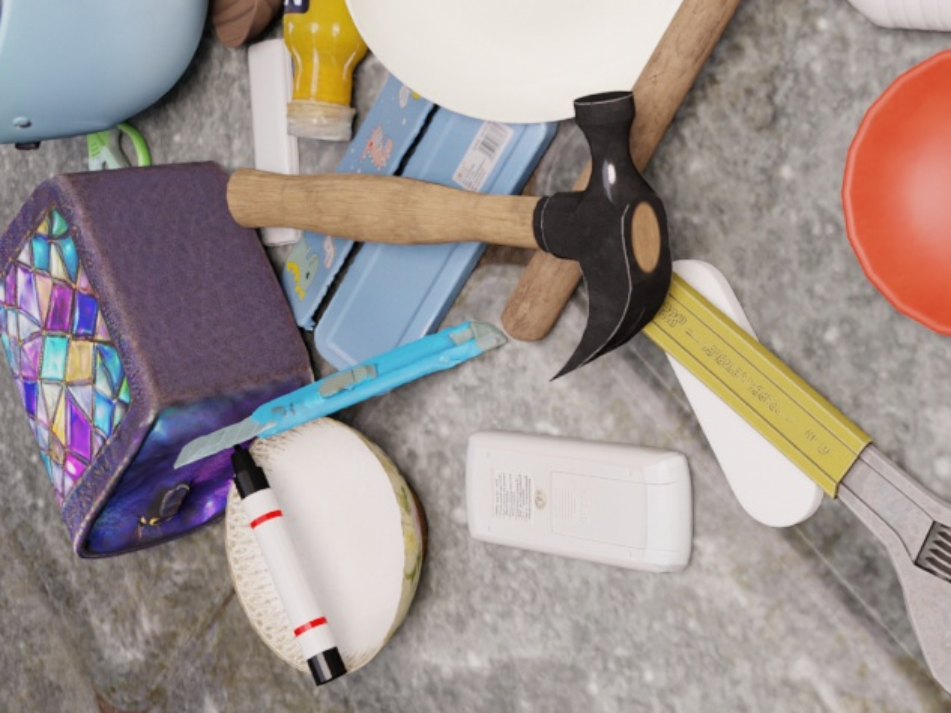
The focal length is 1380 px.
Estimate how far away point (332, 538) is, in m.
0.76
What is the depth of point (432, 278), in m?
0.77
